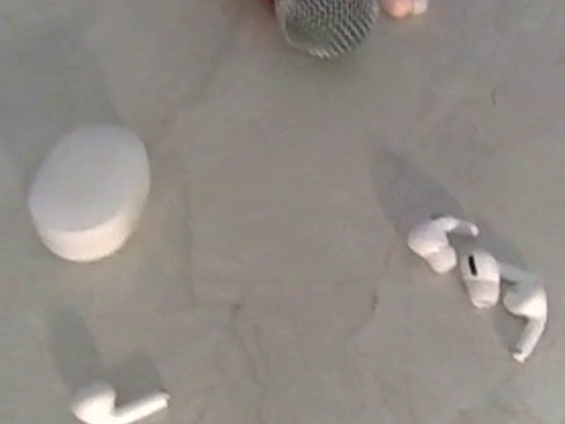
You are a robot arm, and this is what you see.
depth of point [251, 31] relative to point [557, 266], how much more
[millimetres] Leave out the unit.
97
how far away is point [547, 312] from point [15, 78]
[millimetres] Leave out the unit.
274
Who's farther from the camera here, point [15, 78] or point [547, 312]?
point [15, 78]
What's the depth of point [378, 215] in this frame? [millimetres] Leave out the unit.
347
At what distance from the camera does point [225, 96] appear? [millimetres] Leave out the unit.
395
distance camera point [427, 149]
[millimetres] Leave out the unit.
372
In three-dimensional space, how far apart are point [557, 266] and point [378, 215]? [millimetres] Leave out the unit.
79
